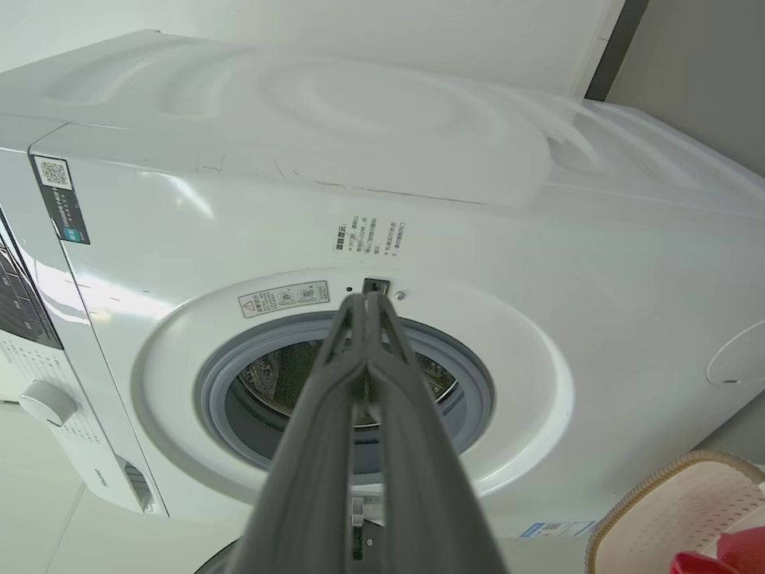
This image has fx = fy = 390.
Input: For a person standing where the camera is and facing the same way, which hand, right or left, is farther from the basket seen at (712,495)?
Output: left
Input: Is the left half of the image free of the white control dial seen at (46,403)?
Output: no
Input: In a left-to-right scan of the image, is the basket seen at (712,495) met before or after the midpoint?
Output: after
